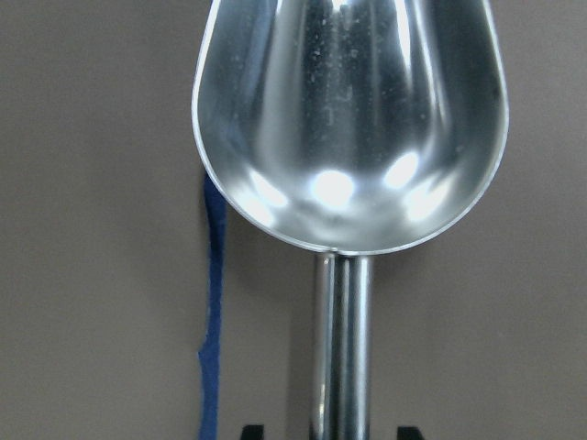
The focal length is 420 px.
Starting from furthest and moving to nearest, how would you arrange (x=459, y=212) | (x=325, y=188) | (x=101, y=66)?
(x=101, y=66) > (x=325, y=188) > (x=459, y=212)

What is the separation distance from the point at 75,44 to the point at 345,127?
0.383ft

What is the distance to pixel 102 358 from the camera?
0.180 m

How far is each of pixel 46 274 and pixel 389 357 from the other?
5.87 inches

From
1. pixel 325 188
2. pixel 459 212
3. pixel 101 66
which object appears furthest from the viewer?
pixel 101 66

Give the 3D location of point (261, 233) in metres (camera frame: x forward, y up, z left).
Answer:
(0.178, -0.006, 0.014)

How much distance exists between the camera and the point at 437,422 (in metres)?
0.181

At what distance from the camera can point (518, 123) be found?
6.94 inches

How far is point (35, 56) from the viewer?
6.88 inches

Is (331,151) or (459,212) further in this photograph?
(331,151)

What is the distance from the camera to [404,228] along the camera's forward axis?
5.34 inches

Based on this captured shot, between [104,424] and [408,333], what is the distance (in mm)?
136

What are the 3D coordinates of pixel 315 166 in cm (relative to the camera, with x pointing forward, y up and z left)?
(15.6, 1.9, -0.8)

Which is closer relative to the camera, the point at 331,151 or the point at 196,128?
the point at 196,128

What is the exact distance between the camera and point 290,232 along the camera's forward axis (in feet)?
0.424

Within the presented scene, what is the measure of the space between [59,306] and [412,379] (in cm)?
15.3

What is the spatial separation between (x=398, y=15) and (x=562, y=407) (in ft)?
0.581

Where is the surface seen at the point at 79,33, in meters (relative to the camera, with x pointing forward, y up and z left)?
(0.174, 0.076, 0.089)

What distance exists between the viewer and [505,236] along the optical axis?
17.8cm

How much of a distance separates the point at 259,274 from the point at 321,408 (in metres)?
0.063

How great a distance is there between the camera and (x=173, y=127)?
6.93 inches

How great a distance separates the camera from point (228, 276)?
178 millimetres

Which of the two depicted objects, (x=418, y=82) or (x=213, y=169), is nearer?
(x=213, y=169)
